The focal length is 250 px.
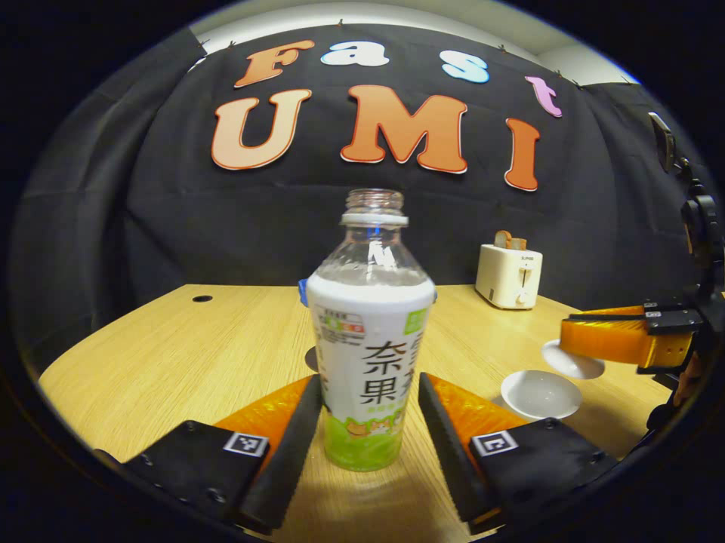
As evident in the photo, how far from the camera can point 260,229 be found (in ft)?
1.865

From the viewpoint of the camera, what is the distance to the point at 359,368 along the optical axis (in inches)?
3.96

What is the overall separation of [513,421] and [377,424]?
73 millimetres

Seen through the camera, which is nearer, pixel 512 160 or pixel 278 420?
pixel 278 420

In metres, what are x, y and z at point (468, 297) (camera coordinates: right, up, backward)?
(0.269, -0.074, -0.567)

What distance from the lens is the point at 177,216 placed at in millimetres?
524

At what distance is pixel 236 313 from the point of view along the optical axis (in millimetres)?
429

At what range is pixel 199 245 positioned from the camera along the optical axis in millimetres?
559

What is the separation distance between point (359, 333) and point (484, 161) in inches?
27.37

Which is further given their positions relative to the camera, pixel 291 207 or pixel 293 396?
pixel 291 207

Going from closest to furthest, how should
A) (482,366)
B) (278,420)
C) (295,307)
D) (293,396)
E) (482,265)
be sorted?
1. (278,420)
2. (293,396)
3. (482,366)
4. (295,307)
5. (482,265)

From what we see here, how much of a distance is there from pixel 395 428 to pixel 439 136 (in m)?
0.681

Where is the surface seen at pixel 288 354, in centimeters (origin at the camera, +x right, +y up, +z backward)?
(-10.1, -12.9, -30.1)

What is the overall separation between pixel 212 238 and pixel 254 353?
0.433 meters

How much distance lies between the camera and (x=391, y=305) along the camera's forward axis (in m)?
0.092

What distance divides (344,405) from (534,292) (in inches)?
21.60

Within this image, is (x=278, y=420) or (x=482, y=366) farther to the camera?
(x=482, y=366)

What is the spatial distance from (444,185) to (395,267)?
57.6 centimetres

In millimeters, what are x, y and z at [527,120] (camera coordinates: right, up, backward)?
(548, 583, -504)

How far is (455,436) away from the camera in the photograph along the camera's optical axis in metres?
0.072

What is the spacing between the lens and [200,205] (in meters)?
0.526

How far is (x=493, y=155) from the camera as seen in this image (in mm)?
551

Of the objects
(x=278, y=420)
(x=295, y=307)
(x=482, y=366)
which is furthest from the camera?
(x=295, y=307)
